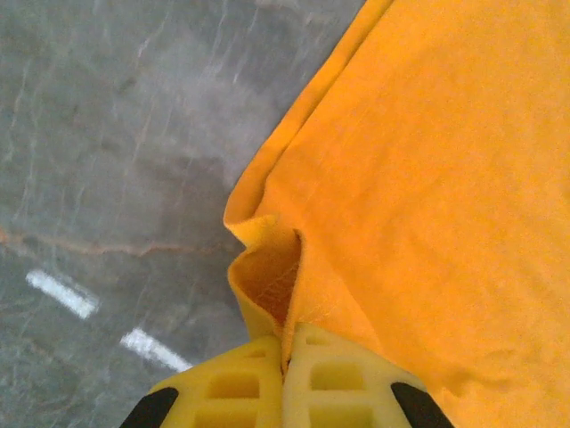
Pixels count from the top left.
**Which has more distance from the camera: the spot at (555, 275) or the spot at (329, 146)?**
spot at (555, 275)

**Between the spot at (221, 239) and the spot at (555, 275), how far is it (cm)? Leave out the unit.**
19.6

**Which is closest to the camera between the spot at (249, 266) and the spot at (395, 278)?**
spot at (249, 266)

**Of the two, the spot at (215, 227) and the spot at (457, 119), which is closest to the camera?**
spot at (215, 227)

